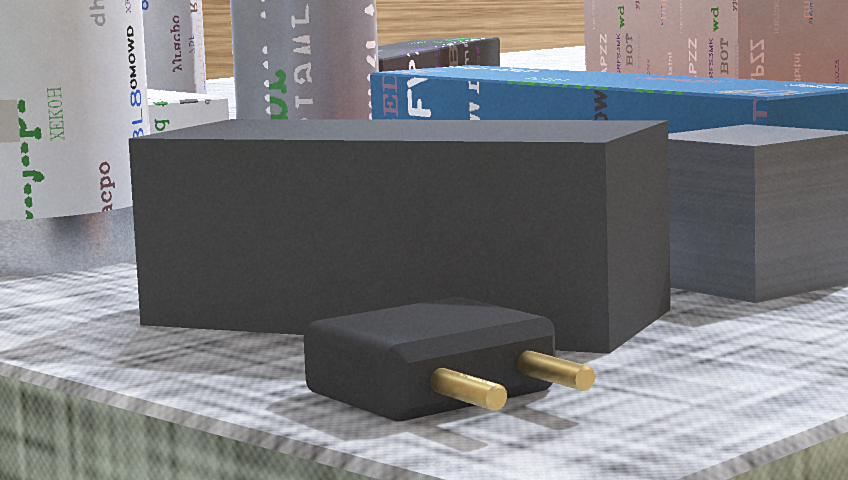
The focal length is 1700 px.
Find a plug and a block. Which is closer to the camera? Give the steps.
Plug: at (435, 358), depth ≈ 29.2 cm
Block: at (404, 222), depth ≈ 35.2 cm
Compare the depths: 29.2 < 35.2
Closer to the camera: plug
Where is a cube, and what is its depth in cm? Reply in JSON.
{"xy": [758, 211], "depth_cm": 37.9}
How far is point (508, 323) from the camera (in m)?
0.304
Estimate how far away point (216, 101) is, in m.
0.540
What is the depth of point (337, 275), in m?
0.360
